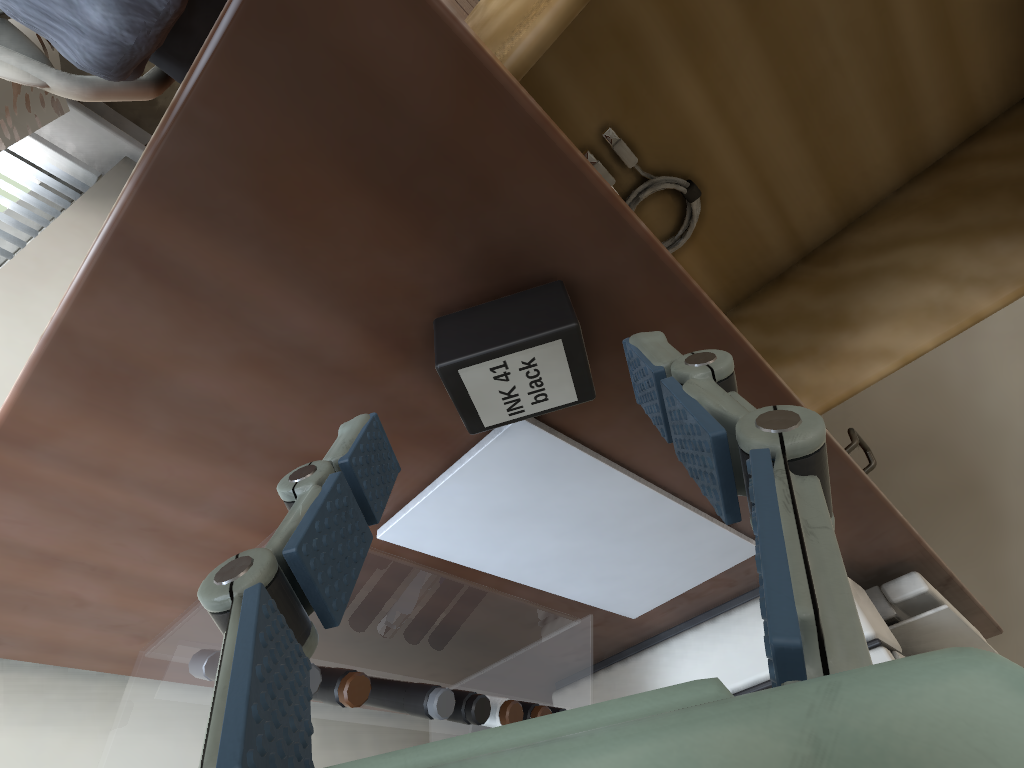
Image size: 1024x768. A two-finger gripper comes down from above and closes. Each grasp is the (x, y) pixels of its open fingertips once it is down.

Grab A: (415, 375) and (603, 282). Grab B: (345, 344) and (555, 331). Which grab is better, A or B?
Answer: A

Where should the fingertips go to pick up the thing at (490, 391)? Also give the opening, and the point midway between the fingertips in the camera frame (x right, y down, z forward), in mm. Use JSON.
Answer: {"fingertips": [[412, 363], [610, 343]], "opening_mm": 86, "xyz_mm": [0, -13, 226]}

